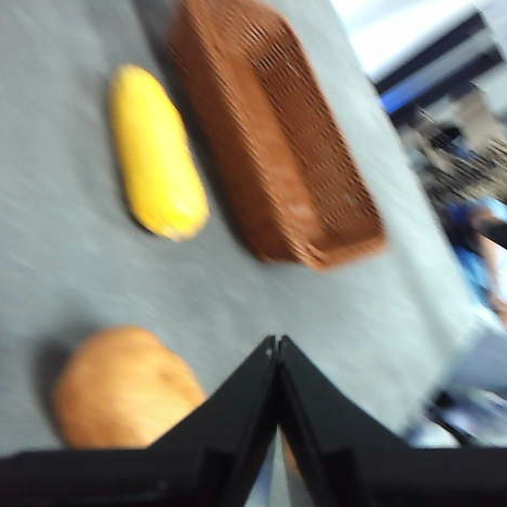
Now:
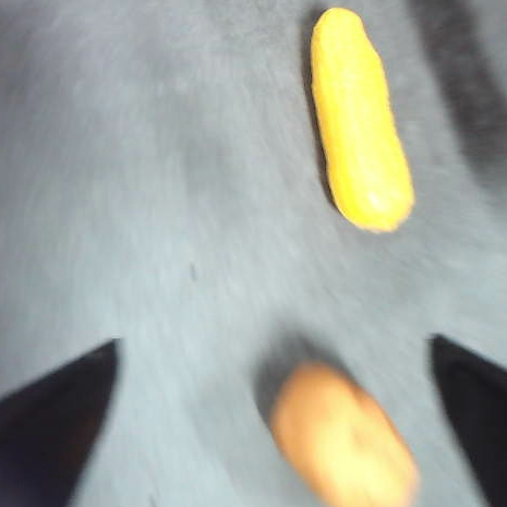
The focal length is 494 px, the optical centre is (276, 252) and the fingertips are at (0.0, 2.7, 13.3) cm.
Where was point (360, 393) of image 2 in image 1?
[166, 348]
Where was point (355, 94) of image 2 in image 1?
[155, 119]
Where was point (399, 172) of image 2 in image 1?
[194, 185]
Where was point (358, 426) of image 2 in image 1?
[165, 367]
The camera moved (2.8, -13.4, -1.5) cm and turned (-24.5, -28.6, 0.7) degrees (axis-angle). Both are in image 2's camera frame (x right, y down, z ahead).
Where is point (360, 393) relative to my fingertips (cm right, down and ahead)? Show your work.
Match in image 1: (166, 348)
Lens distortion: small
Without the rotation = (166, 348) rotated by (24.5, 28.6, -0.7) degrees = (422, 128)
Parallax in y = 128 - 393 = -265 px
Pixels from centre = 128 - 252 = -124 px
Depth = (focal length · move down - pixels from centre · move ahead) / parallax = (494 · (-13.4) - (-124) · (-1.5)) / (-265) = (-6619.6 - 186) / (-265) = -6805.6 / (-265) = 25.7 cm
Right of the camera = (x - centre x) · depth / focal length = (360 - 276) · 25.7 / 494 = 4.4 cm
Down from the camera = (y - centre y) · depth / focal length = (393 - 252) · 25.7 / 494 = 7.3 cm
Offset = (right, down, depth) - fingertips = (4.4, 7.3, 25.7) - (0.0, 2.7, 13.3) = (4.4, 4.6, 12.4) cm
Between the fingers? no
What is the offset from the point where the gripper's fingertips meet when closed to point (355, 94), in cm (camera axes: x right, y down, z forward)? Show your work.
Match in image 1: (155, 119)
Lens distortion: small
Without the rotation = (155, 119) rotated by (24.5, 28.6, -0.7) degrees = (409, -161)
Parallax in y = -161 - 94 = -255 px
Pixels from centre = -161 - 252 = -413 px
Depth = (focal length · move down - pixels from centre · move ahead) / parallax = (494 · (-13.4) - (-413) · (-1.5)) / (-255) = (-6619.6 - 619.5) / (-255) = -7239.1 / (-255) = 28.4 cm
Right of the camera = (x - centre x) · depth / focal length = (355 - 276) · 28.4 / 494 = 4.5 cm
Down from the camera = (y - centre y) · depth / focal length = (94 - 252) · 28.4 / 494 = -9.1 cm
Offset = (right, down, depth) - fingertips = (4.5, -9.1, 28.4) - (0.0, 2.7, 13.3) = (4.5, -11.8, 15.1) cm
Between the fingers? no
